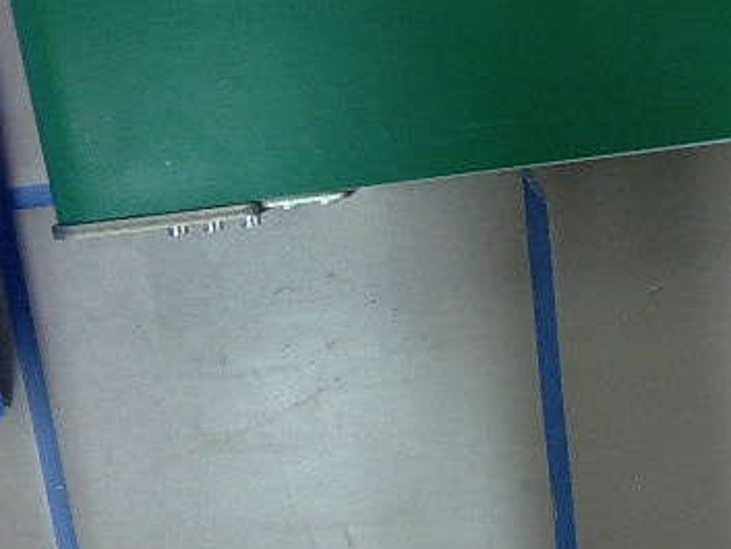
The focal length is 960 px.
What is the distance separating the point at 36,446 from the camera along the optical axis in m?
0.472

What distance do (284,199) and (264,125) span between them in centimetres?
2.8

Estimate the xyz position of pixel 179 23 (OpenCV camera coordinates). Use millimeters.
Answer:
(-67, -91, 361)

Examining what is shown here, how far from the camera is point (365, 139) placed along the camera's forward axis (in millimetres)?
360

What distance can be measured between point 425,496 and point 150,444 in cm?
13.3

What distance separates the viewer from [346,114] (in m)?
0.360

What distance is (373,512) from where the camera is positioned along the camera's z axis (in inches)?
18.24

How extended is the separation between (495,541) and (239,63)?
0.254 meters

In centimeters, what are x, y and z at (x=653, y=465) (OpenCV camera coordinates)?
(13.7, 9.1, 44.6)

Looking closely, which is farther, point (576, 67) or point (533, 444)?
point (533, 444)

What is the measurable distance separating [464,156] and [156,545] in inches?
9.97

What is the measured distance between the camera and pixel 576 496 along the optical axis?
452 mm

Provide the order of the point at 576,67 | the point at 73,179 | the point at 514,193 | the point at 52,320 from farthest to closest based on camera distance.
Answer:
the point at 52,320
the point at 514,193
the point at 73,179
the point at 576,67

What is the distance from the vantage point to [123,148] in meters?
0.371

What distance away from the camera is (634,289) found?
17.02 inches

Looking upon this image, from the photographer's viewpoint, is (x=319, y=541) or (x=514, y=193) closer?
(x=514, y=193)

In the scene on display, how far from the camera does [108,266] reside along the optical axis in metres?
0.453

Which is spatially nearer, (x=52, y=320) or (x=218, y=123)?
(x=218, y=123)

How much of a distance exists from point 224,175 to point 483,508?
20.6cm

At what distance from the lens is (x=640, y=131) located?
1.143 feet

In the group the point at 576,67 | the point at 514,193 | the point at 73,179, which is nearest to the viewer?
the point at 576,67

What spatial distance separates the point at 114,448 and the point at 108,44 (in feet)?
0.649

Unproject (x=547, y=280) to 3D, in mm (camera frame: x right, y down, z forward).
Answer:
(84, 3, 435)
